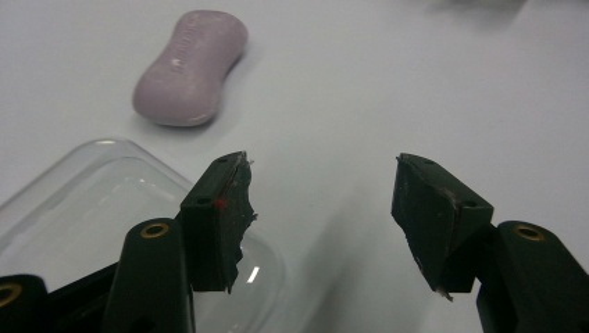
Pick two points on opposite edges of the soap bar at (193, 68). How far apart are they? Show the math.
True size ≈ 3.9 cm
Endpoints: (160, 54), (223, 82)
Size in the image = √((223 - 160)² + (82 - 54)²) = 69 px
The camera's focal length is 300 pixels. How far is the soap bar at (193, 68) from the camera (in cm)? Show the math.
Distance from the camera = focal length × true size / size in the image = 300 × 3.9 / 69 = 17.0 cm
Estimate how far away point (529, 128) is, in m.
0.171
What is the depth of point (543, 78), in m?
0.191
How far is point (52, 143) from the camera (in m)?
0.185
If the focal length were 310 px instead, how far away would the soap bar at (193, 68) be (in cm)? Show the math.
Distance from the camera = focal length × true size / size in the image = 310 × 3.9 / 69 = 17.5 cm
